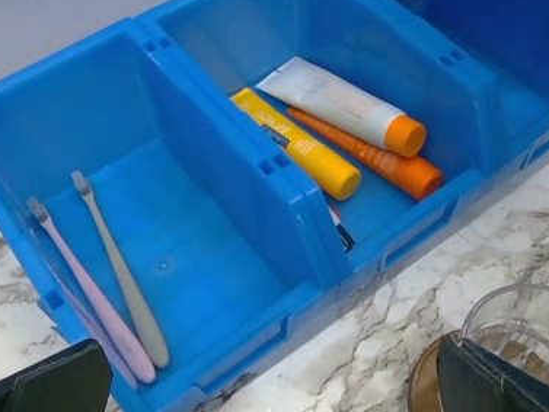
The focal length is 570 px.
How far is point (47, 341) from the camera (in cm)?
41.0
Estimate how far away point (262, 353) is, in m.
0.38
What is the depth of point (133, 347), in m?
0.40
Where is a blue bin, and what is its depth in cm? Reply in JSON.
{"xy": [506, 61], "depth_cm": 52.9}
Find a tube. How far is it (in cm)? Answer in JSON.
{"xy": [299, 83], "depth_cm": 49.4}
